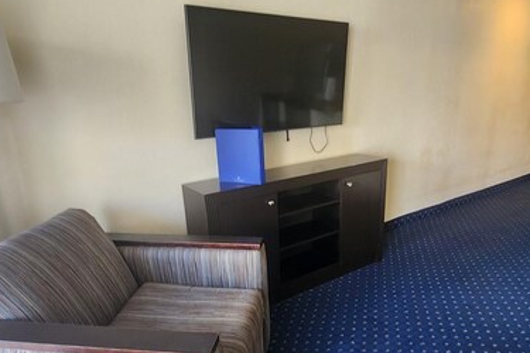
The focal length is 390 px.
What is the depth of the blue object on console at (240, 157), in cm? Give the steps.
Opposite edges: (240, 128), (240, 185)
Real size ~ 31.7 cm
Apparent size = 185 - 128 = 57 px
Distance from the camera = focal length * real size / apparent size = 390 * 31.7 / 57 = 216.9 cm
